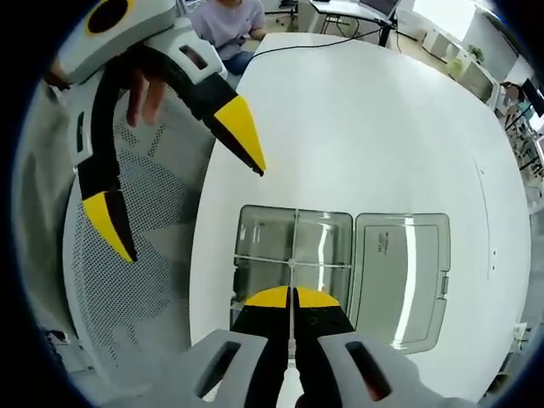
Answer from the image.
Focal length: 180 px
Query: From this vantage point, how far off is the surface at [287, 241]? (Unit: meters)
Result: 0.215
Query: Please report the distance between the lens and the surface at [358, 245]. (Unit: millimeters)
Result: 174
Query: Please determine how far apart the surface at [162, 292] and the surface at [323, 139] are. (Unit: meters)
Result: 0.335
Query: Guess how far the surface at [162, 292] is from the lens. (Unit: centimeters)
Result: 19.5
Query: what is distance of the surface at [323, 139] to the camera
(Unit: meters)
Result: 0.256
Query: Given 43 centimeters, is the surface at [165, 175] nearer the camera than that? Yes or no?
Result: Yes
